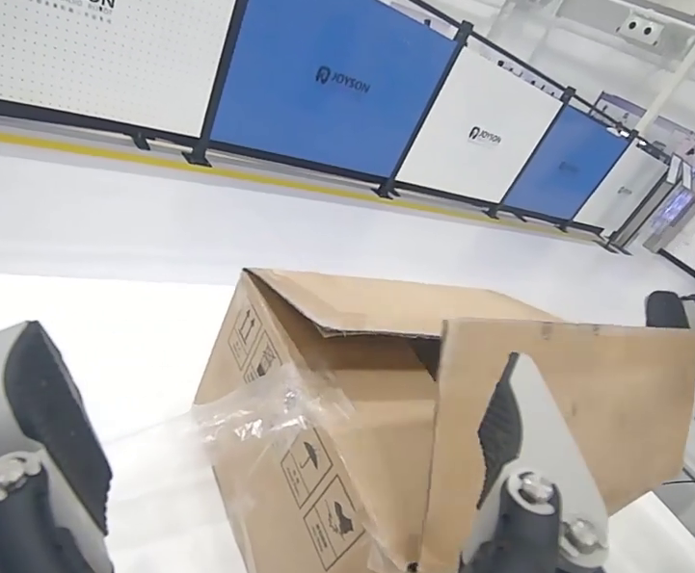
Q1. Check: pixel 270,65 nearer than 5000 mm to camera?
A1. yes

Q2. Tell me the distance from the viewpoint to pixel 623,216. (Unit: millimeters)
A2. 5431

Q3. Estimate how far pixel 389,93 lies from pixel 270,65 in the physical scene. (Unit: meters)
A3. 0.801

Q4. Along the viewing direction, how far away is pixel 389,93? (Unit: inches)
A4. 114.6

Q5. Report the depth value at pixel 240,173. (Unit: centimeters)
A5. 264.0

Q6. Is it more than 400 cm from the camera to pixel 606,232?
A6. yes

